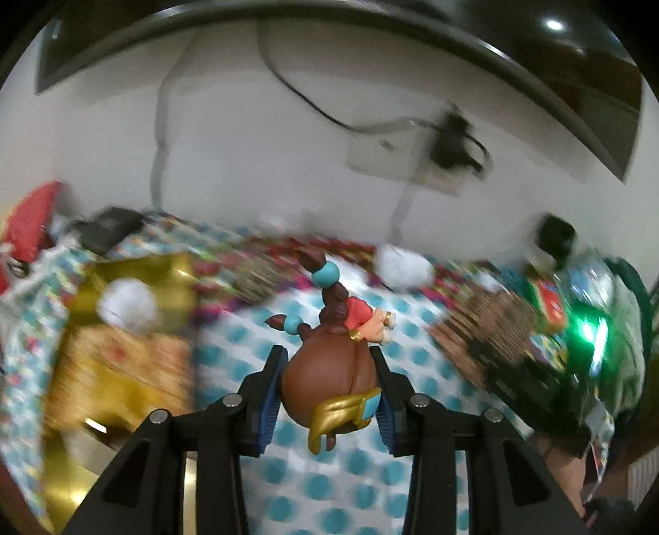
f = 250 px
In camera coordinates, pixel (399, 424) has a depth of 6.6 centimetres.
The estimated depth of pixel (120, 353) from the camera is 15.9 centimetres.
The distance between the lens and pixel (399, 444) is 6.1 centimetres.
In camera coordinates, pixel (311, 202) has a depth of 35.1 centimetres.
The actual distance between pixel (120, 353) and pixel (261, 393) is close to 17.5 centimetres.
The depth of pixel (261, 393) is 7.8 centimetres.
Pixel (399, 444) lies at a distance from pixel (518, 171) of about 42.0 centimetres.
